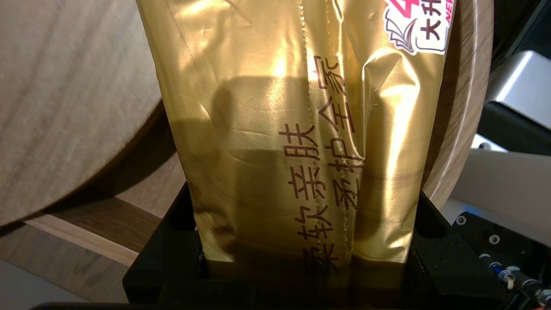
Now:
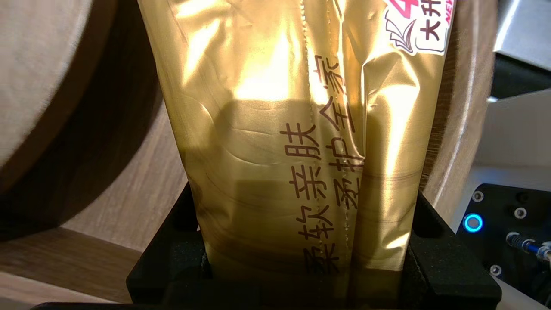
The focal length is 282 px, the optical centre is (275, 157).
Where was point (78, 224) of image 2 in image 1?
[127, 195]
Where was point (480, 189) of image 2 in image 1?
[463, 215]
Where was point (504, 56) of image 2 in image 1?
[505, 106]
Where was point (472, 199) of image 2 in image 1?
[456, 222]
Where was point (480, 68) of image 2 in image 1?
[470, 128]
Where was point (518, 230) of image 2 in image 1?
[490, 253]
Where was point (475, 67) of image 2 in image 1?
[466, 127]
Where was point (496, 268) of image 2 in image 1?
hidden
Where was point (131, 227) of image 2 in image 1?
[167, 204]
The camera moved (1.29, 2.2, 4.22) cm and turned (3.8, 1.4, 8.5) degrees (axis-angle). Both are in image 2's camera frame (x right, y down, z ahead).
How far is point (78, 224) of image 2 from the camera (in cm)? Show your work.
Match in image 1: (127, 195)
Lens distortion: small
Corrected for the turn = (127, 195) rotated by (-3.8, -1.4, -8.5) degrees = (125, 237)
Disparity in x = 125 − 78 = 47 px
Pixels from centre = 125 − 275 = -150 px
Depth = (focal length × move right − pixels from centre × move ahead) ÷ disparity = (282 × 1.29 − (-150) × 4.22) ÷ 47 = (363.78 − (-633)) ÷ 47 = 996.78 ÷ 47 = 21.2 cm
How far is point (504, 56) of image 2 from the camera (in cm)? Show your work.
Match in image 1: (505, 106)
Lens distortion: small
Corrected for the turn = (505, 106) rotated by (-3.8, -1.4, -8.5) degrees = (483, 94)
Disparity in y = 94 − 56 = 38 px
Pixels from centre = 94 − 157 = -63 px
Depth = (focal length × move down − pixels from centre × move ahead) ÷ disparity = (282 × 2.2 − (-63) × 4.22) ÷ 38 = (620.4 − (-265.86)) ÷ 38 = 886.26 ÷ 38 = 23.3 cm
